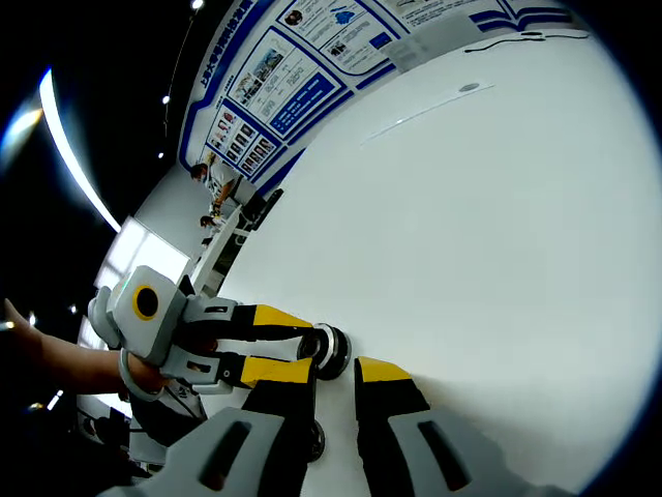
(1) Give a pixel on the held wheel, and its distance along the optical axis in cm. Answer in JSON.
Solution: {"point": [329, 349], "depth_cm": 13.8}
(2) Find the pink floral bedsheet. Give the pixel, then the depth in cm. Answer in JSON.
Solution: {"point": null, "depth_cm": null}
